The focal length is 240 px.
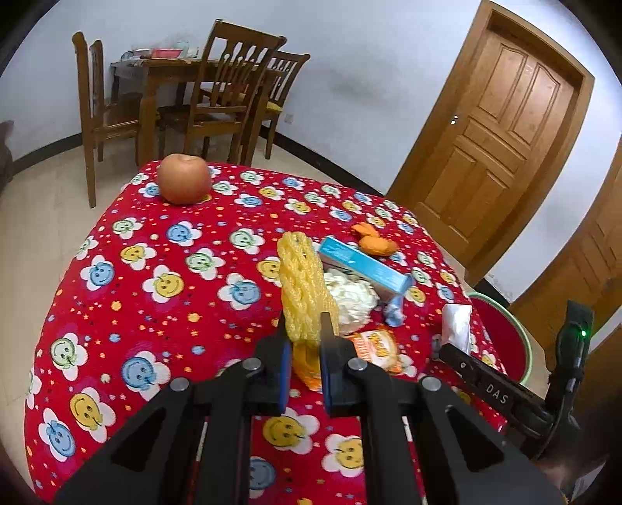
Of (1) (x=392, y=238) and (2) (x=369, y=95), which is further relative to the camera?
(2) (x=369, y=95)

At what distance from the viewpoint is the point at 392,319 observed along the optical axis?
0.238 metres

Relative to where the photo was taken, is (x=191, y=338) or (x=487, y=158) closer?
(x=191, y=338)

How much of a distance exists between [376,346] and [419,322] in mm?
103

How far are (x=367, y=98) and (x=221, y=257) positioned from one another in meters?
1.794

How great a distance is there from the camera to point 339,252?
228 millimetres

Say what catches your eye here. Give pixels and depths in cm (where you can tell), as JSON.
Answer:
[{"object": "yellow foam net", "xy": [305, 287]}, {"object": "basin", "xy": [523, 334]}, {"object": "white wad", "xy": [355, 297], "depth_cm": 19.0}, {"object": "snack pack", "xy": [375, 347], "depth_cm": 18.9}]

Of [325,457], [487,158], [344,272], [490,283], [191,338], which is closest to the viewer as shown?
[325,457]

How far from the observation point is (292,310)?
0.111 m

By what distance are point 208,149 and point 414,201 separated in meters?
1.721

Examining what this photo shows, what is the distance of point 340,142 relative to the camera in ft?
5.814

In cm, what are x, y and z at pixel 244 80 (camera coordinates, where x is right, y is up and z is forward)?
(-31.2, 86.2, 90.2)

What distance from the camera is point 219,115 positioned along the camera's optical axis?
1049mm

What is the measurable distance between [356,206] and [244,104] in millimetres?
1051

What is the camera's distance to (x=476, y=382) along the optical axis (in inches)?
5.04

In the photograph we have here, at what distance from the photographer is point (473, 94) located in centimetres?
112.9

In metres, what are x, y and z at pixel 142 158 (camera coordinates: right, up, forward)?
(-0.807, 0.482, 0.889)

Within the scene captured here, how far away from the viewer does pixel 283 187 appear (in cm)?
38.5
